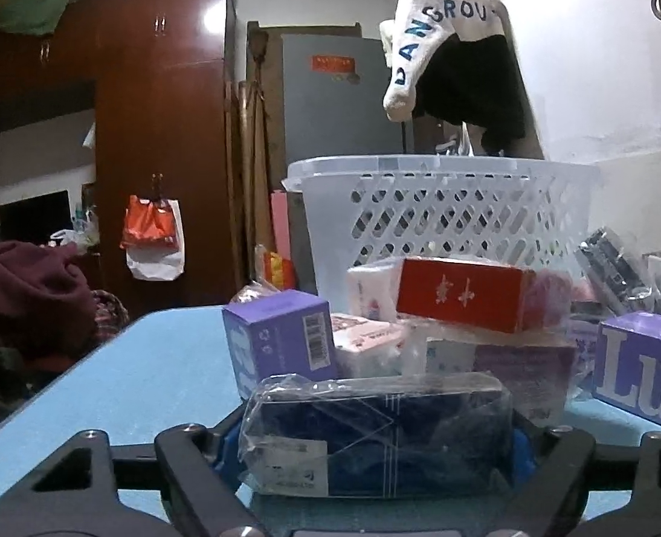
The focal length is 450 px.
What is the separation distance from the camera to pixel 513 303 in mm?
155

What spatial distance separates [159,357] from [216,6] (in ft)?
8.534

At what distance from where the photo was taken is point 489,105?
1.328 meters

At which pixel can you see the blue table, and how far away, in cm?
(174,364), 27.8 cm

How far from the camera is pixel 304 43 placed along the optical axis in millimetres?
2659

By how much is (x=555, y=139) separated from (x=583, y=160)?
0.513ft

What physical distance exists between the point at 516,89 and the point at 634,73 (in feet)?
1.793

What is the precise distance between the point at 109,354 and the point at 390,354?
0.735ft

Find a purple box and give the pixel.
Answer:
(280, 343)

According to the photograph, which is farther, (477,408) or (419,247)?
(419,247)

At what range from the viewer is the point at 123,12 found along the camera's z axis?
219.0 centimetres

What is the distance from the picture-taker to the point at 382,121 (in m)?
2.782

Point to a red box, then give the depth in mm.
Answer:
(464, 295), 161 mm

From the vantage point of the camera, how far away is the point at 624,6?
2.630 ft

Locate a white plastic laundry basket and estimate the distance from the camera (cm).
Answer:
(446, 213), 34.7 cm

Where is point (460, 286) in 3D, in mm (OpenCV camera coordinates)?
(48, 6, 162)

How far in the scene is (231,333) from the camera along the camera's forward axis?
0.202 m

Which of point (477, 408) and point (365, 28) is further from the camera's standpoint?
point (365, 28)

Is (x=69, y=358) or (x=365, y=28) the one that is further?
(x=365, y=28)

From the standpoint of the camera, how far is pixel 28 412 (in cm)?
19.7

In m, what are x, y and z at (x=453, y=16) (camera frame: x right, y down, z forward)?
(0.395, -0.870, 1.324)
